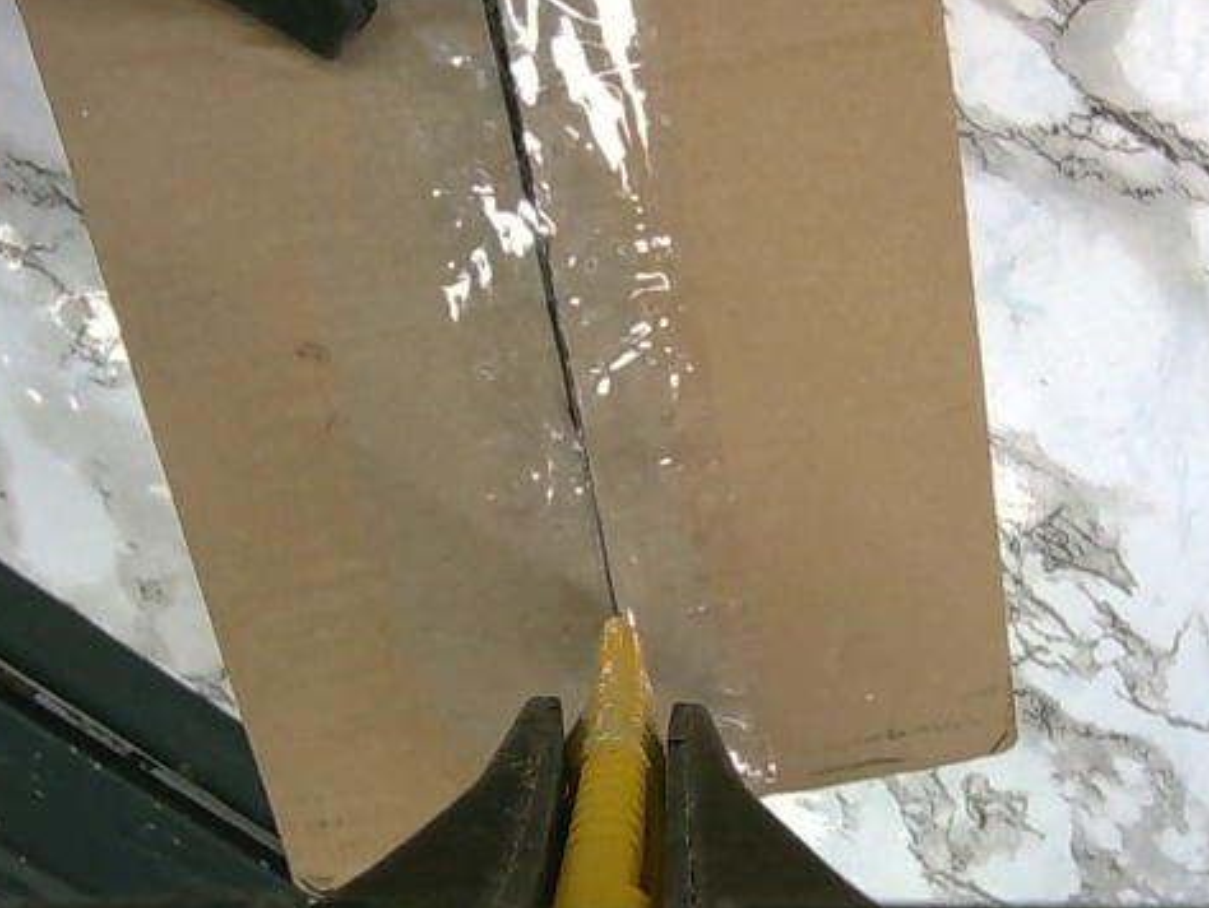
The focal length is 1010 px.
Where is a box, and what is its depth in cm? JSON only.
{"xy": [539, 307], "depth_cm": 18.8}
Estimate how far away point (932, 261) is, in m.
0.191
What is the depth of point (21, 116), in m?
0.267
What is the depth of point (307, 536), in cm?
19.6
